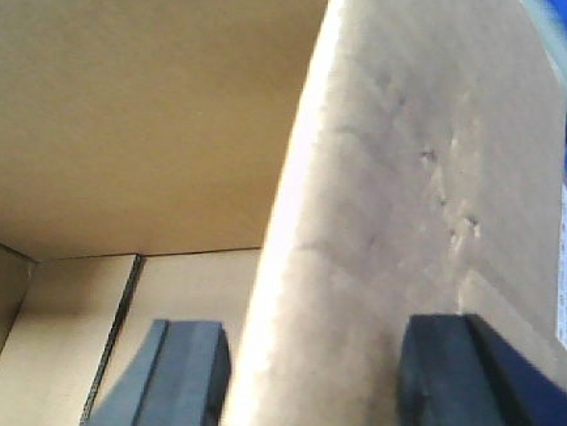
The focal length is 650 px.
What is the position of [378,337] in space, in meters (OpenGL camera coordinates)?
(0.016, -0.020, -0.106)

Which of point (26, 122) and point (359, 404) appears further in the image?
point (26, 122)

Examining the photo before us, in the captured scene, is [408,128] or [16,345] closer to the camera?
[408,128]

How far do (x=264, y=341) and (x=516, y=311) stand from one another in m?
0.09

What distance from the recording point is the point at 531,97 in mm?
192

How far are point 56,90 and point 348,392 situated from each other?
21.7cm

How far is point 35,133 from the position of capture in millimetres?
315

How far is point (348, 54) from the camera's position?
0.378 feet

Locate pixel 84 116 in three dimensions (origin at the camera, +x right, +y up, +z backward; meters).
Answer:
(-0.089, 0.043, -0.289)

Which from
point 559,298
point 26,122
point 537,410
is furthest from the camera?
point 26,122

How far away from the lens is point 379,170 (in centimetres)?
11.6

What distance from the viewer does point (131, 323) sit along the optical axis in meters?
0.41

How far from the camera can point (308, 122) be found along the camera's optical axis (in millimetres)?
111

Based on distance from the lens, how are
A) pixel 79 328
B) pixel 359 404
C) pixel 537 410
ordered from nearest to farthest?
pixel 537 410 < pixel 359 404 < pixel 79 328

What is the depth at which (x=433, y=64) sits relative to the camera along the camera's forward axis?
13.4 cm

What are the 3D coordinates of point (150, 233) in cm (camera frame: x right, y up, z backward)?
(-7.9, -1.2, -39.0)

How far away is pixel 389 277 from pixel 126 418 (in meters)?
0.05

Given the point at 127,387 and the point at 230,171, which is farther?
the point at 230,171

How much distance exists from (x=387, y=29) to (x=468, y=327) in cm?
5.7

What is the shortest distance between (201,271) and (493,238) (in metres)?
0.27

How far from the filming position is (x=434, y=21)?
138 mm

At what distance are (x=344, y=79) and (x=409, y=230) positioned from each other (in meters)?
0.03

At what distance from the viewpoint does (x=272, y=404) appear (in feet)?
0.29
